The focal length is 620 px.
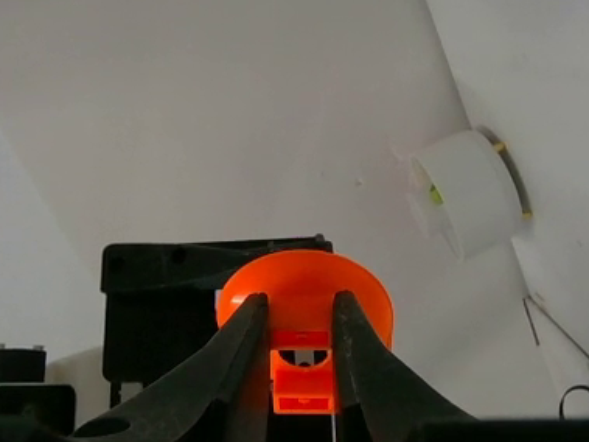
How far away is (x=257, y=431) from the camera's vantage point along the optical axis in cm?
10.4

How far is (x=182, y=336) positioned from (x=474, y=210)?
48.7 centimetres

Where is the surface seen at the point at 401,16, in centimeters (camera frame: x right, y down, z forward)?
(13.4, -25.6, 76.2)

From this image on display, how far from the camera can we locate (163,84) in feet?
2.513

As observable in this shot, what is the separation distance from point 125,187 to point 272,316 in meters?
0.693

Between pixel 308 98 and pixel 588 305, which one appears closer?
pixel 588 305

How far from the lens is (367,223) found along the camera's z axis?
85.0cm

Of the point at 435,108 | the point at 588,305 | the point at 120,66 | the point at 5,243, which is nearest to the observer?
the point at 588,305

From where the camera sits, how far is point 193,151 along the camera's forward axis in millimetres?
796

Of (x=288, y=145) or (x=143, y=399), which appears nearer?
(x=143, y=399)

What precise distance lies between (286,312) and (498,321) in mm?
844

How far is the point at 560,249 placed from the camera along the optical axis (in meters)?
0.666

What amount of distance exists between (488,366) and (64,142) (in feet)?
2.282

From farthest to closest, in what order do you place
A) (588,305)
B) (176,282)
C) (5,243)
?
(5,243)
(588,305)
(176,282)

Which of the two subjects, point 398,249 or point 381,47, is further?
point 398,249

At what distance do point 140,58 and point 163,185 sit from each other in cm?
16.2

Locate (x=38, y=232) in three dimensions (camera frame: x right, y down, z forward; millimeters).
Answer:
(-352, 16, 861)

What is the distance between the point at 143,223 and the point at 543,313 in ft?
1.852

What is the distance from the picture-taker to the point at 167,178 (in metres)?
0.805

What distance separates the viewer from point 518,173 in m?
0.690

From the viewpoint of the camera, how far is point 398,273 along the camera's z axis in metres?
0.879

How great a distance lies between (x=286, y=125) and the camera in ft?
2.611

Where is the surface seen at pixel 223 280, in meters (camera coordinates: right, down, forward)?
(-0.028, 0.024, 0.246)
